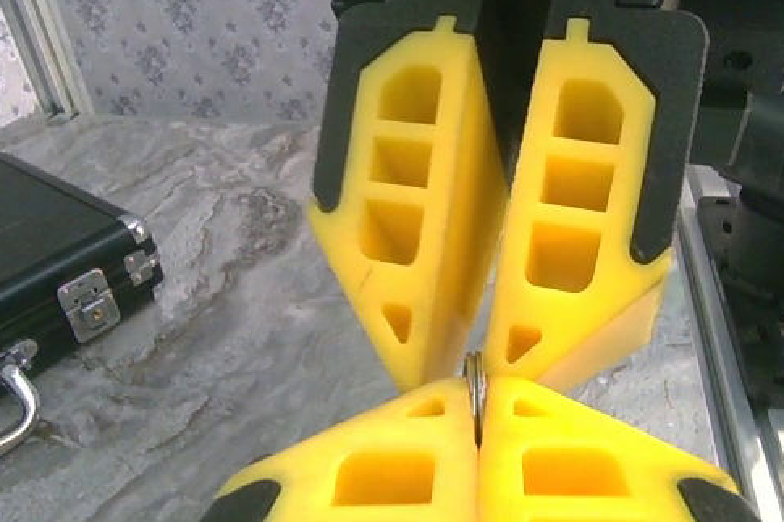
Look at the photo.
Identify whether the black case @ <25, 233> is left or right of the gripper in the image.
left
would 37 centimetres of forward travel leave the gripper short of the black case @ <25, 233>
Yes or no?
no
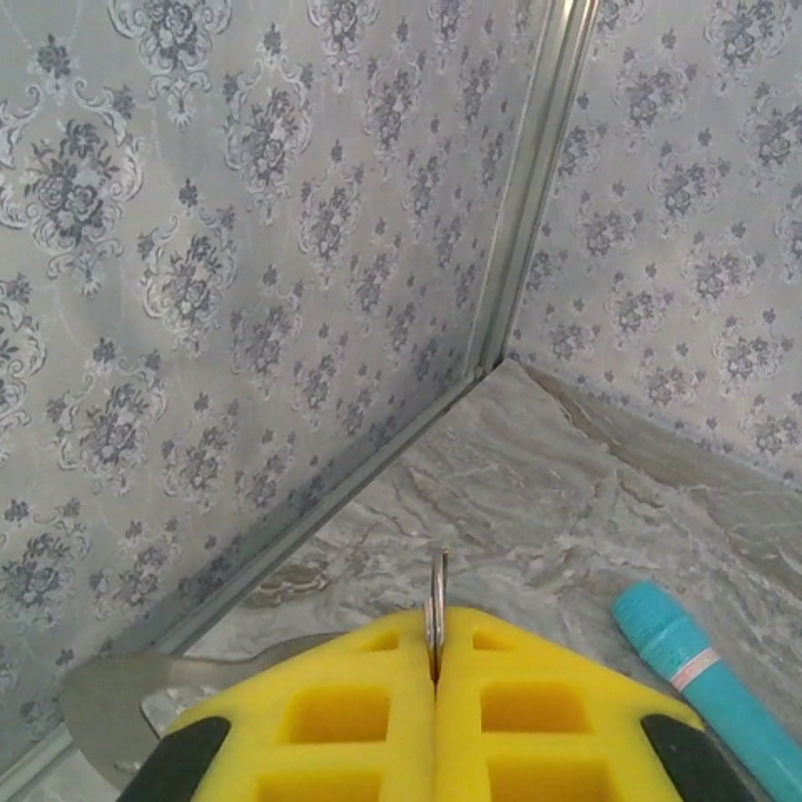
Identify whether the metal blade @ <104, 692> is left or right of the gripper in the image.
left
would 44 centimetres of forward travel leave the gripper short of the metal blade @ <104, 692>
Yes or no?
no
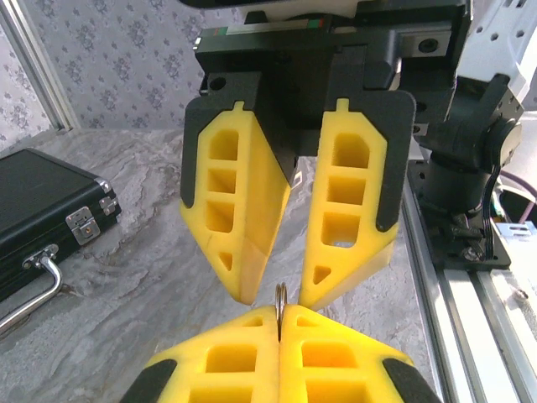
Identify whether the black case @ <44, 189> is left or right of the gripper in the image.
left
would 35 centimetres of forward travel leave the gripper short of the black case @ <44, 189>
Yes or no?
no
